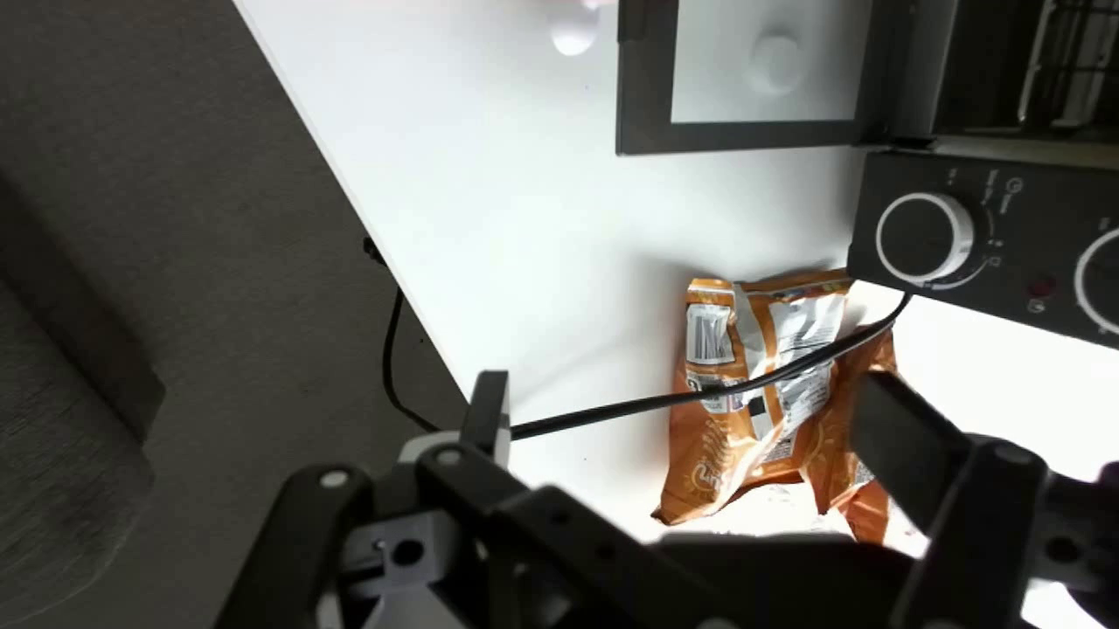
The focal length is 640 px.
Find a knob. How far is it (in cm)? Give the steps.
Pixel: (927, 228)
Endpoints: (876, 238), (973, 238)
Span in pixels = 973 − 876 = 97 px
Actual span ≈ 4.5 cm
Depth = focal length × actual span ÷ span in pixels = 640 × 4.5 ÷ 97 = 29.7 cm
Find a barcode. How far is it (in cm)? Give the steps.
Pixel: (709, 350)
Endpoints: (709, 304), (709, 363)
Span in pixels = 363 − 304 = 59 px
Actual span ≈ 3.1 cm
Depth = focal length × actual span ÷ span in pixels = 640 × 3.1 ÷ 59 = 33.6 cm
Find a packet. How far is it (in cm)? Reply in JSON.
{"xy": [759, 321], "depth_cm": 34.7}
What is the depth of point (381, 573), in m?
0.112
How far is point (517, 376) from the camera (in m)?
0.332
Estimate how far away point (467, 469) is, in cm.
11.2
